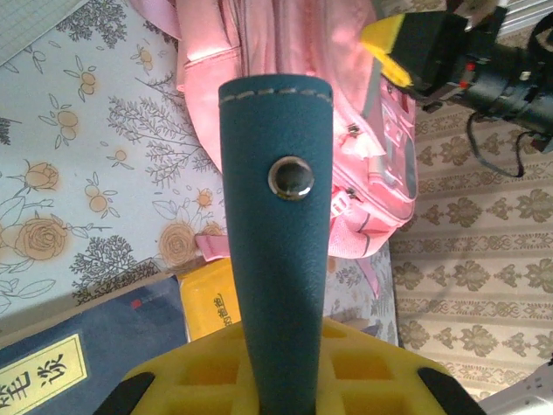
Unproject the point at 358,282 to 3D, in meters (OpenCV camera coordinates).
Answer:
(0.150, 0.138, 0.621)

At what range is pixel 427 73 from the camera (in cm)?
28.8

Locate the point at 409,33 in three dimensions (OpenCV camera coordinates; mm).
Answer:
(112, -147, 285)

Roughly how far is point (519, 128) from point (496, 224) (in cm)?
20.5

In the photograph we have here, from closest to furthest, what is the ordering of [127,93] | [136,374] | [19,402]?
[136,374] → [19,402] → [127,93]

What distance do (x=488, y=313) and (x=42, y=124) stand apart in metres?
0.834

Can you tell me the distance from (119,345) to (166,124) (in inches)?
7.20

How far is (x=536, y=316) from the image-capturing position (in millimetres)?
670

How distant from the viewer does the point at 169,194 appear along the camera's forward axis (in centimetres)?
29.6

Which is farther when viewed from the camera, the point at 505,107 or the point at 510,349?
the point at 510,349

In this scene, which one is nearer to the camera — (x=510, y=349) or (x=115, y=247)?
(x=115, y=247)

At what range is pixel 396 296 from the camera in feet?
2.735

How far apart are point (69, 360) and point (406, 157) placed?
463mm

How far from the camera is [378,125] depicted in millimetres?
351

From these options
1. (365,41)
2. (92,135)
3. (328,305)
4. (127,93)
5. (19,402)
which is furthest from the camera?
(328,305)

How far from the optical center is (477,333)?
28.69 inches

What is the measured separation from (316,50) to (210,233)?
0.197 metres

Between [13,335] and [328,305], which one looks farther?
[328,305]

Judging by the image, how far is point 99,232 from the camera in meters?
0.243

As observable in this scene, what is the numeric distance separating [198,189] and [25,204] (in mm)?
143

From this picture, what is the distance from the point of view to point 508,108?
0.292m

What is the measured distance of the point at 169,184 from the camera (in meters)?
0.297

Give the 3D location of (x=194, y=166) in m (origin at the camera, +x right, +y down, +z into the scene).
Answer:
(-0.078, -0.039, 0.324)
